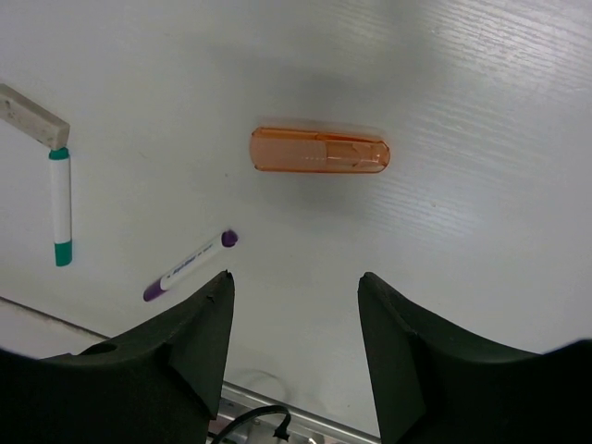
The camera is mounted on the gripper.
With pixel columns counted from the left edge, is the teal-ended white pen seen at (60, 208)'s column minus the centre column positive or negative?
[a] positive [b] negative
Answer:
[b] negative
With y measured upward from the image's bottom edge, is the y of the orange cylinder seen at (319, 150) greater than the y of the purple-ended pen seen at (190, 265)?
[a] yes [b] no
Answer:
[a] yes
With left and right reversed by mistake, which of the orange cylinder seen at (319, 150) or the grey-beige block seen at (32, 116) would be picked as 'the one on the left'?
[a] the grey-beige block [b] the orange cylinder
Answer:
[b] the orange cylinder
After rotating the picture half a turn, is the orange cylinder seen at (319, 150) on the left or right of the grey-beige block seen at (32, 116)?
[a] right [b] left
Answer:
[b] left
